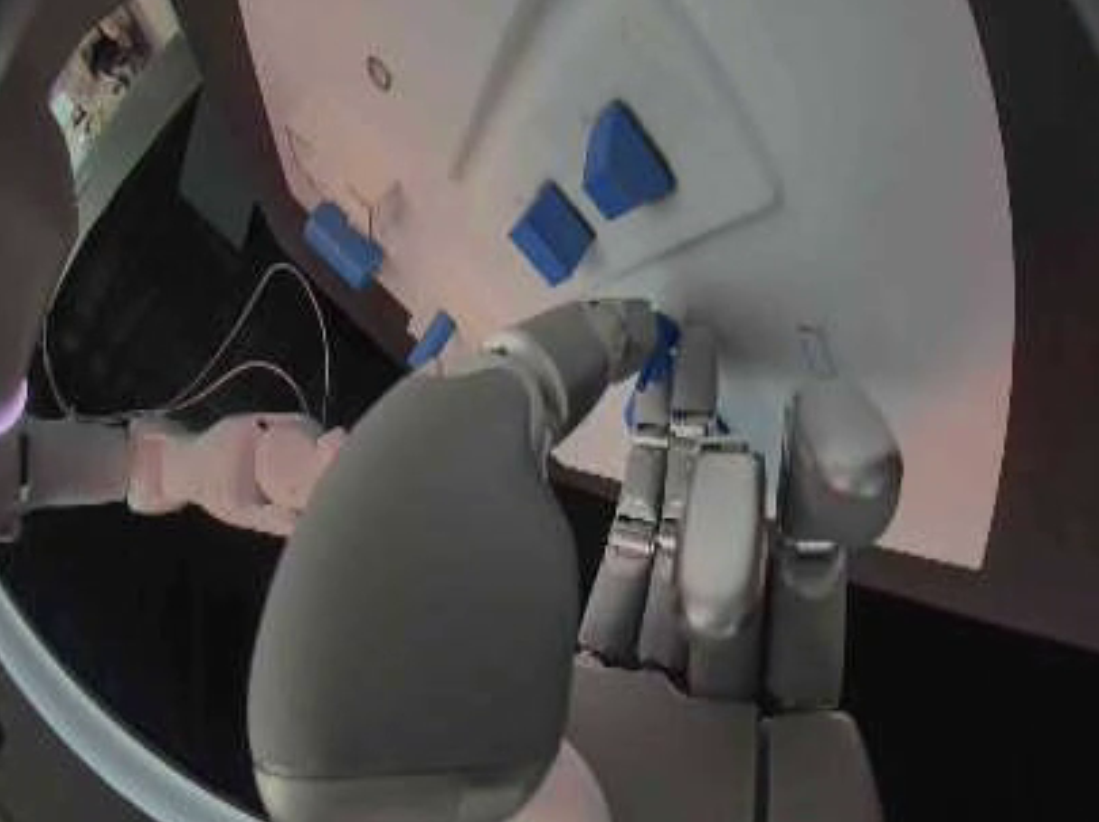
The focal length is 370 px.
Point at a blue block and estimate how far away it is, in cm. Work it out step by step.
Pixel: (625, 172)
Edges: (593, 129), (645, 205)
Size in the image = sqrt((645 - 593)^2 + (205 - 129)^2) = 92 px
Physical size: about 2.0 cm
Depth = focal length * physical size / size in the image = 370 * 2.0 / 92 = 8.0 cm
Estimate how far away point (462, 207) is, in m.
0.155
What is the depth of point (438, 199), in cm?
16.0
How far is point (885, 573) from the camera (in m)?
0.185
